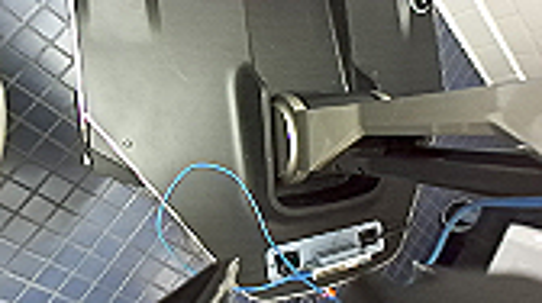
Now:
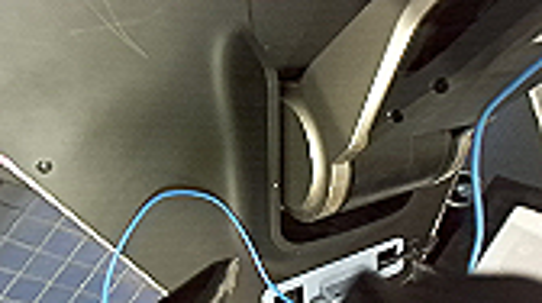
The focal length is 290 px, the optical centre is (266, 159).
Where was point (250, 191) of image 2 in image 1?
[253, 167]
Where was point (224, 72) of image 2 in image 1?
[235, 90]
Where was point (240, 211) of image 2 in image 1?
[247, 180]
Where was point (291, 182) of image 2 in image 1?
[280, 155]
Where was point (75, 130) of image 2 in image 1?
[147, 123]
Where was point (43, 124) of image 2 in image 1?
[130, 118]
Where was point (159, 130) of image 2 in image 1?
[195, 125]
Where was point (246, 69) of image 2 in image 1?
[248, 86]
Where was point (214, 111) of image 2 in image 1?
[229, 114]
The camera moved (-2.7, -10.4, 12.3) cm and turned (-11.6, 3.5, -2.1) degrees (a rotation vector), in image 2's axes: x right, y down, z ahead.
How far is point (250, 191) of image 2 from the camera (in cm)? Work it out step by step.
Same point in image 1: (253, 167)
Lens distortion: small
Corrected for the turn = (253, 167) rotated by (11.6, -3.5, 2.1) degrees = (236, 107)
Shift in y = 107 - 191 = -84 px
Pixels from centre = 107 - 159 = -52 px
Depth = (focal length * move down - pixels from centre * move ahead) / shift = (290 * (-10.4) - (-52) * 12.3) / (-84) = (-3016 - (-639.6)) / (-84) = -2376.4 / (-84) = 28.3 cm
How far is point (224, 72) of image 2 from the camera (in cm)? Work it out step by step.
Same point in image 1: (235, 90)
Lens distortion: small
Corrected for the turn = (235, 90) rotated by (11.6, -3.5, 2.1) degrees = (218, 21)
Shift in y = 21 - 72 = -51 px
Pixels from centre = 21 - 159 = -138 px
Depth = (focal length * move down - pixels from centre * move ahead) / shift = (290 * (-10.4) - (-138) * 12.3) / (-51) = (-3016 - (-1697.4)) / (-51) = -1318.6 / (-51) = 25.9 cm
